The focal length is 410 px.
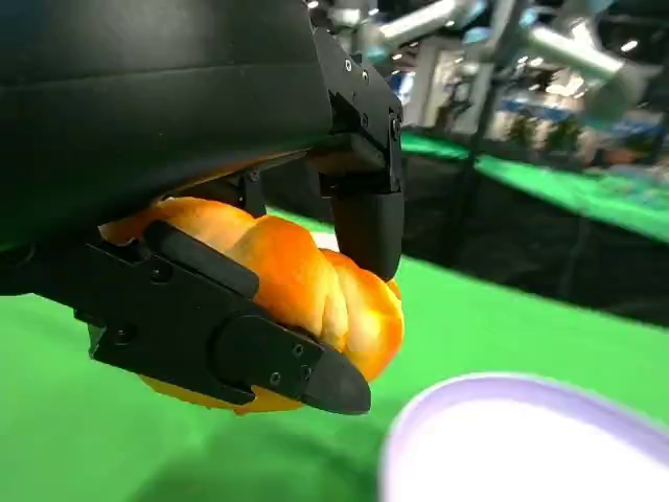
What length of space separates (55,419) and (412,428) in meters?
0.18

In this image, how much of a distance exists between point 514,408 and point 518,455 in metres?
0.03

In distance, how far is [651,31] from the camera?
9.360 ft

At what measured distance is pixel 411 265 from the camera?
529 millimetres

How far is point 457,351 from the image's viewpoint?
1.102 ft

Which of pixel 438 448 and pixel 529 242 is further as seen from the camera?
pixel 529 242

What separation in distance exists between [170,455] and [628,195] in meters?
1.03

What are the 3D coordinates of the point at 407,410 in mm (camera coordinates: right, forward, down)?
(36, 220, 85)

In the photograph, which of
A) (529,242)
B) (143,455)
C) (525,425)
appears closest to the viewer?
(143,455)

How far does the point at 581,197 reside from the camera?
791mm

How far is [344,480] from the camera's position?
7.74 inches

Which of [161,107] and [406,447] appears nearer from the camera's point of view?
[161,107]

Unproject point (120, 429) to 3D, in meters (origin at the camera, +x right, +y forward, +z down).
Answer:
(-0.108, 0.201, 0.088)

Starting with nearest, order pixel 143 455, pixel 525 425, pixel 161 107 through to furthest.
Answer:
pixel 161 107 < pixel 143 455 < pixel 525 425

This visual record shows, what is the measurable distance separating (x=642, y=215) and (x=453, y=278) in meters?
0.48

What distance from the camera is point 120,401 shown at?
220 millimetres

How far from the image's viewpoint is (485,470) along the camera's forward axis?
0.21 metres

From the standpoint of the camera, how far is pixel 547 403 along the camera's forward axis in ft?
0.85

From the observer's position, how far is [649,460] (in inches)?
9.04

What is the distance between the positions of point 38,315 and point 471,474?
0.965ft

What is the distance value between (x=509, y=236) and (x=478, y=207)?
8.5cm

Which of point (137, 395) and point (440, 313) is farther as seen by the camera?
point (440, 313)

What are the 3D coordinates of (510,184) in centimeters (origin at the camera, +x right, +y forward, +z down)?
(33.4, 80.4, -13.4)
